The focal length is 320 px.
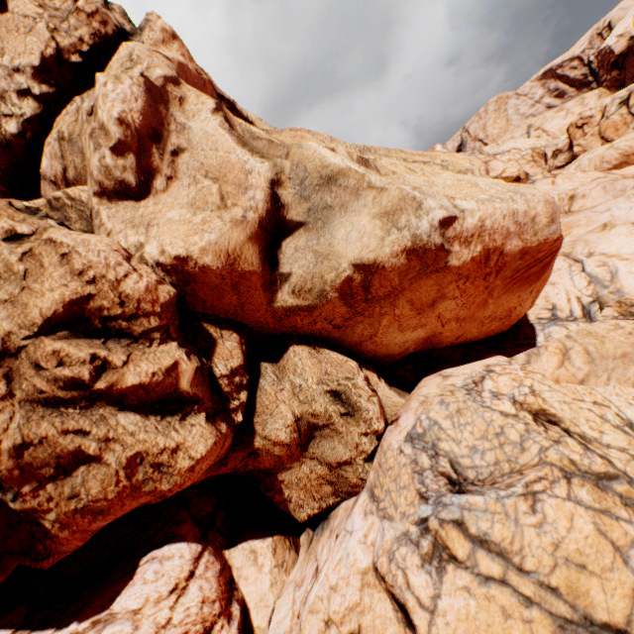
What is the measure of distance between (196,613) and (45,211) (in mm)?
11246

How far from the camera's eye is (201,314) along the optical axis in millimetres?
7750

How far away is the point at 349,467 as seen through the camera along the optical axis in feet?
28.7

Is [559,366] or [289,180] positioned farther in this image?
[559,366]

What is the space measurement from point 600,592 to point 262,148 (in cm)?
1083

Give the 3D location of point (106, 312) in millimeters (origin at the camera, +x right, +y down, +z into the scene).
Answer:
(-4044, -86, 6090)

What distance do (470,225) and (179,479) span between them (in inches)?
318

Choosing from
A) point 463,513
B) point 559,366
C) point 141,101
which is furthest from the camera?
point 559,366

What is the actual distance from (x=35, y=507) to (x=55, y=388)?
9.95 feet

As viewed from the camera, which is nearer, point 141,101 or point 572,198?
point 141,101

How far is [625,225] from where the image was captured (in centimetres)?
1127

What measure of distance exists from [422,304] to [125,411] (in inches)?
275

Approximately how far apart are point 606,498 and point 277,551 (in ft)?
29.5

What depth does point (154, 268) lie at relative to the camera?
674 cm

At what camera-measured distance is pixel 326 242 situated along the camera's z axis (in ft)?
23.6

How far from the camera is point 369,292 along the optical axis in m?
7.43

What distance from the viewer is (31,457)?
6195 millimetres

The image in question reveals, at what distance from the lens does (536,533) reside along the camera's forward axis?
545cm

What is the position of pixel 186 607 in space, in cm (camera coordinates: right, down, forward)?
(-333, 742, 809)

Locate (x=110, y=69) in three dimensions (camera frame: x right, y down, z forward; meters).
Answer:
(-5.87, -7.03, 9.02)

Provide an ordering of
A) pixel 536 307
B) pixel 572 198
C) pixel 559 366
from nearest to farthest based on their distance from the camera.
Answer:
pixel 559 366
pixel 536 307
pixel 572 198

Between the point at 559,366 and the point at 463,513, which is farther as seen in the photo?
the point at 559,366

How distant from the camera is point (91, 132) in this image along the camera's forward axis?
672 centimetres
